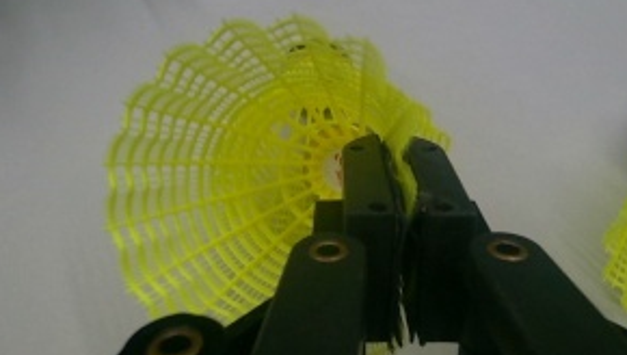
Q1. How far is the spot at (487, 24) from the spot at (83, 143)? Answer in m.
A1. 0.174 meters

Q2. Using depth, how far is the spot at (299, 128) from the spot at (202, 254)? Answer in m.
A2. 0.046 meters

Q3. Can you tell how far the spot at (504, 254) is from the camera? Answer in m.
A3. 0.071 meters

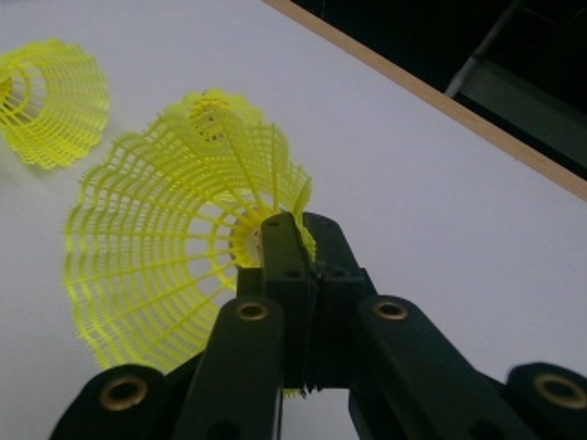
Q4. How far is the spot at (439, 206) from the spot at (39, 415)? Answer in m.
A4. 0.267 meters

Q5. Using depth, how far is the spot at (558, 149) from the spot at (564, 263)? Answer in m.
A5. 1.521 meters

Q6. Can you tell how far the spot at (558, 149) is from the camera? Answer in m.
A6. 1.568 meters

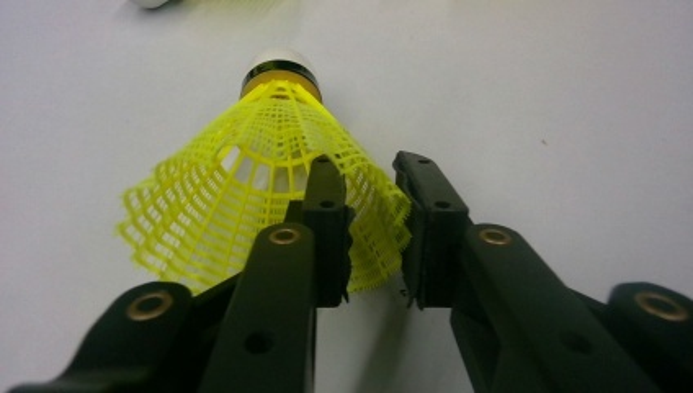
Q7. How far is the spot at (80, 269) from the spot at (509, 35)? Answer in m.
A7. 0.178 meters

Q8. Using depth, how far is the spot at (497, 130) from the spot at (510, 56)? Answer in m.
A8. 0.035 meters

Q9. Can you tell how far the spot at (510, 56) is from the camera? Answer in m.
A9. 0.135 meters

